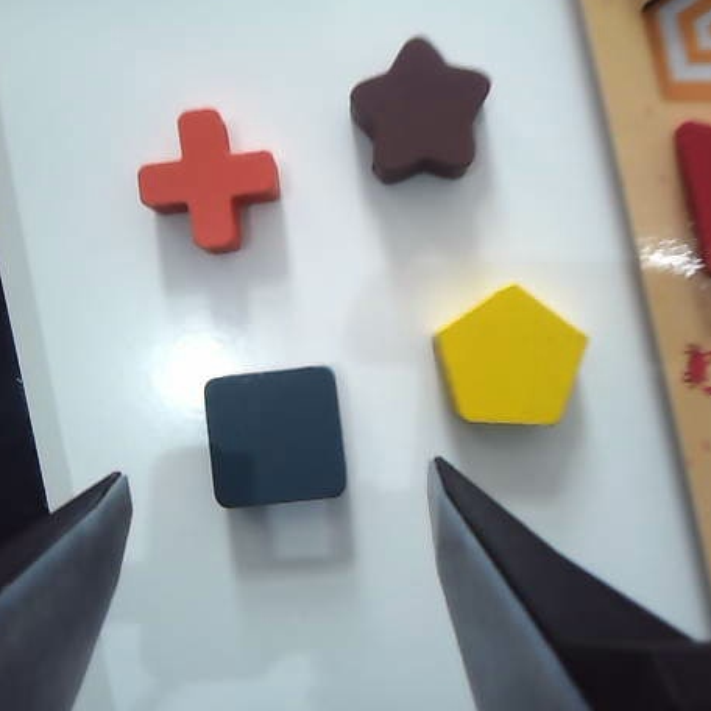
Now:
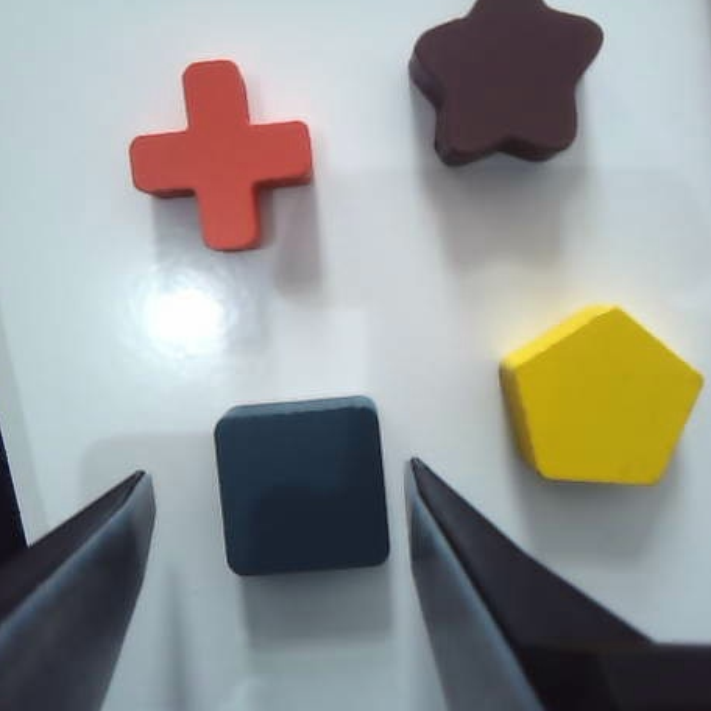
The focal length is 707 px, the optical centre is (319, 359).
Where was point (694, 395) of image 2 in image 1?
[582, 351]
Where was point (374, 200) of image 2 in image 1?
[328, 211]
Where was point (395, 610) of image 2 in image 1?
[357, 543]
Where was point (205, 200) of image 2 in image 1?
[195, 211]
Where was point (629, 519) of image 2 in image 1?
[542, 459]
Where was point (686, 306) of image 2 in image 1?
[574, 284]
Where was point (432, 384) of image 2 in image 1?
[380, 354]
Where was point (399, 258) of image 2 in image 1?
[350, 255]
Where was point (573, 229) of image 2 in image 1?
[483, 229]
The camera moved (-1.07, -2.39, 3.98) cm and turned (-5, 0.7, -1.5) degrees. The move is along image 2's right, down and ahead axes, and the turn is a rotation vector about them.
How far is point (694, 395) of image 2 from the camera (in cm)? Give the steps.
In image 1: (582, 351)
Lens distortion: small
Corrected for the turn = (582, 351) rotated by (5, -0.7, 1.5) degrees = (574, 296)
Parallax in x = 574 - 694 = -120 px
Pixels from centre = 574 - 319 = 255 px
Depth = (focal length * move right - pixels from centre * move ahead) / parallax = (707 * (-1.07) - 255 * 3.98) / (-120) = (-756.49 - 1014.9) / (-120) = -1771.39 / (-120) = 14.8 cm
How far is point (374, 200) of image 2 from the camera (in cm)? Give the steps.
In image 1: (328, 211)
Lens distortion: small
Corrected for the turn = (328, 211) rotated by (5, -0.7, 1.5) degrees = (324, 145)
Parallax in y = 145 - 200 = -55 px
Pixels from centre = 145 - 359 = -214 px
Depth = (focal length * move down - pixels from centre * move ahead) / parallax = (707 * (-2.39) - (-214) * 3.98) / (-55) = (-1689.73 - (-851.72)) / (-55) = -838.01 / (-55) = 15.2 cm
